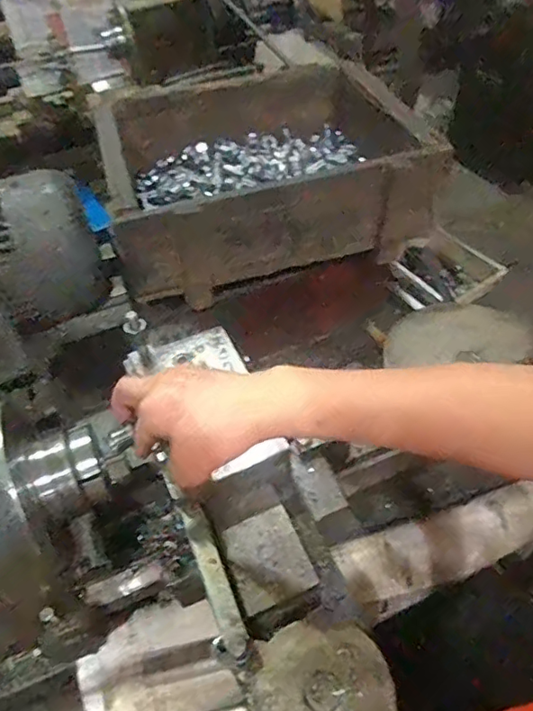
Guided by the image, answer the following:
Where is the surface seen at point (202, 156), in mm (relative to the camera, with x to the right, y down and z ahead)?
(-94, -293, 798)

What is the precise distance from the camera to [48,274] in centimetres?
65.8

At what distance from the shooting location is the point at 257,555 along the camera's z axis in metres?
0.471

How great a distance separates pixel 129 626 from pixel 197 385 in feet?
1.083

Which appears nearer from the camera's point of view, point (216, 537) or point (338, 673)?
point (338, 673)

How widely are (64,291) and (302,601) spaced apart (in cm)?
45.6

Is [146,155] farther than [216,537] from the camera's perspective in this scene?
Yes

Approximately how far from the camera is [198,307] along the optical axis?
27.53 inches

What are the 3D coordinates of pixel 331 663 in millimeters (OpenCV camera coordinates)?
(49, 230, 405)

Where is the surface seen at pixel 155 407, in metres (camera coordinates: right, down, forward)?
(-0.075, 0.035, 0.369)

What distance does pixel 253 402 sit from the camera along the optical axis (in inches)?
14.24

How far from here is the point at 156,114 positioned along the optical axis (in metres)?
0.878

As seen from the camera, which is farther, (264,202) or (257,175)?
(257,175)

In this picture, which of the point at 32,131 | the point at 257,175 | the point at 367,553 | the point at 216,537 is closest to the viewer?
the point at 216,537

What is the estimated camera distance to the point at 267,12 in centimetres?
128.8

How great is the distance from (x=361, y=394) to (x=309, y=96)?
0.654 meters

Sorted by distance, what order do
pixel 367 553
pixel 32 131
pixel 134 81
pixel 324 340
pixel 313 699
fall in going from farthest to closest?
1. pixel 134 81
2. pixel 32 131
3. pixel 324 340
4. pixel 367 553
5. pixel 313 699

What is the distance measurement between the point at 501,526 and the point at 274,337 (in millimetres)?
386

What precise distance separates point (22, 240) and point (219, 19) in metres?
0.820

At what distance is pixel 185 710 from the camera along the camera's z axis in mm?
558

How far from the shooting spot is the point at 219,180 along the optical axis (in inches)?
28.80

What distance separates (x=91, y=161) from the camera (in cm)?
116.1

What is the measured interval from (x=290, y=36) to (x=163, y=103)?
0.613 metres
